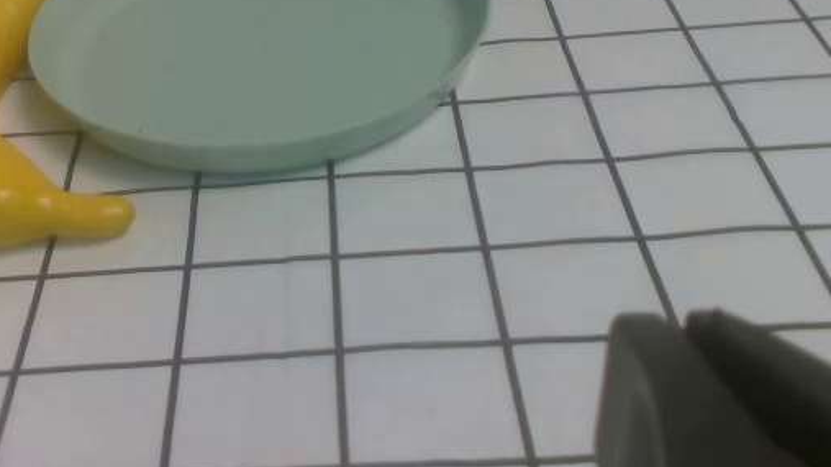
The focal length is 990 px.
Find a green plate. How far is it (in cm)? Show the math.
Pixel: (258, 38)
Opposite edges: (29, 53), (484, 24)
Span in the image = √((484 - 29)² + (53 - 24)²) = 456 px
Physical span ≈ 18.4 cm
Distance from the camera = focal length · physical span / span in the image = 990 · 18.4 / 456 = 39.9 cm
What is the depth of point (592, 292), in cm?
30.5
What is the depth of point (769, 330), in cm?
28.8
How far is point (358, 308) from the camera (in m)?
0.309
